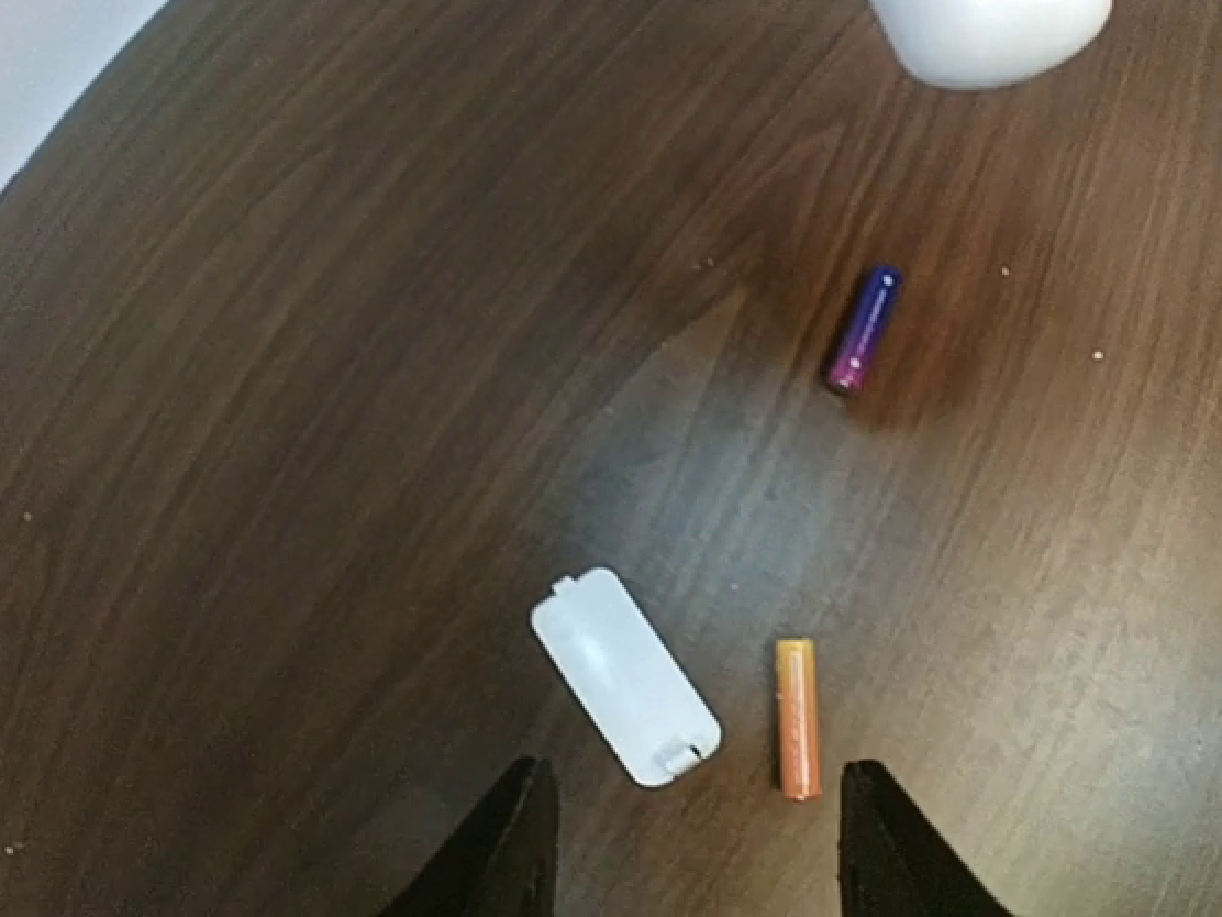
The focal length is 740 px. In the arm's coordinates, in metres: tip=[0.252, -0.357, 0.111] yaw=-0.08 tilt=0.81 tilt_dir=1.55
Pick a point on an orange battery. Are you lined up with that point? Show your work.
Orange battery: at (796, 715)
Going straight down, the gripper lands at: (721, 747)
Error right in the image ≈ 0.020 m
Error up in the image ≈ 0.009 m
Image right, in the arm's axes = (cos(yaw), sin(yaw)) = (cos(-0.08), sin(-0.08)) = (0.997, -0.080)
Image up, in the arm's axes = (-sin(yaw), cos(yaw)) = (0.080, 0.997)
Move = error right × image right + error up × image up = 0.020 × (0.997, -0.080) + 0.009 × (0.080, 0.997) = (0.021, 0.007) m
Target = tip + move = (0.252, -0.357) + (0.021, 0.007) = (0.273, -0.350) m
Distance to move = √(0.021² + 0.007²) = 0.022 m
Lined up (within 0.02 m)? 0.022 ≥ 0.02, so no
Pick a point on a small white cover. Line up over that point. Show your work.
Small white cover: at (623, 678)
Going straight down, the gripper lands at: (721, 747)
Error right in the image ≈ -0.027 m
Error up in the image ≈ 0.019 m
Image right, in the arm's axes = (cos(yaw), sin(yaw)) = (cos(-0.08), sin(-0.08)) = (0.997, -0.080)
Image up, in the arm's axes = (-sin(yaw), cos(yaw)) = (0.080, 0.997)
Move = error right × image right + error up × image up = -0.027 × (0.997, -0.080) + 0.019 × (0.080, 0.997) = (-0.025, 0.021) m
Target = tip + move = (0.252, -0.357) + (-0.025, 0.021) = (0.227, -0.336) m
Distance to move = √((-0.025)² + 0.021²) = 0.033 m
Already lined up (within 0.02 m)? 0.033 ≥ 0.02, so no
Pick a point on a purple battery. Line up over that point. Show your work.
Purple battery: at (862, 328)
Going straight down, the gripper lands at: (721, 747)
Error right in the image ≈ 0.045 m
Error up in the image ≈ 0.120 m
Image right, in the arm's axes = (cos(yaw), sin(yaw)) = (cos(-0.08), sin(-0.08)) = (0.997, -0.080)
Image up, in the arm's axes = (-sin(yaw), cos(yaw)) = (0.080, 0.997)
Move = error right × image right + error up × image up = 0.045 × (0.997, -0.080) + 0.120 × (0.080, 0.997) = (0.054, 0.116) m
Target = tip + move = (0.252, -0.357) + (0.054, 0.116) = (0.306, -0.241) m
Distance to move = √(0.054² + 0.116²) = 0.128 m
Already lined up (within 0.02 m)? 0.128 ≥ 0.02, so no
